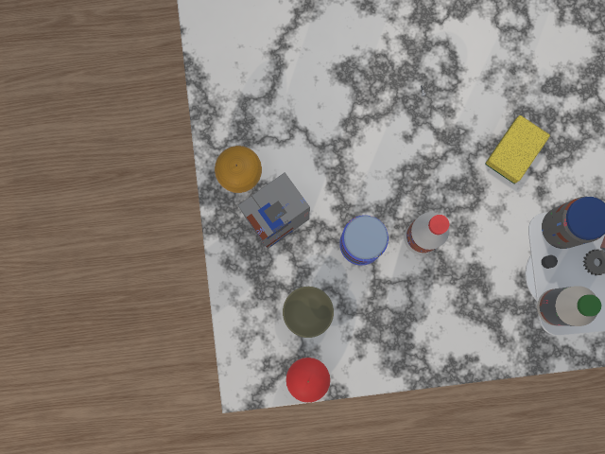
Q: What depth would a depth sensor at the camera report for the bottle located at column 568, row 306? Round it.
A: 1.3 metres
Q: Camera-to-gear located at column 591, row 264 range? Round it.
A: 1.4 metres
Q: Say which is nearer to the lens: the spot at column 482, row 449 or the spot at column 291, row 313.
A: The spot at column 291, row 313
Q: the depth at the bowl located at column 308, row 311? Round it.
A: 1.6 metres
Q: please estimate depth for the spot at column 555, row 333
Round it.
A: 1.4 metres
Q: Find which of the sponge located at column 517, row 149 and the spot at column 17, row 165 lies farther from the camera.
A: The spot at column 17, row 165
Q: Would the spot at column 574, row 339 be more than 3 metres from the camera in this shot?
A: No
Q: Can you tell how far the spot at column 574, row 115 is from the camera? Round it.
A: 1.6 metres
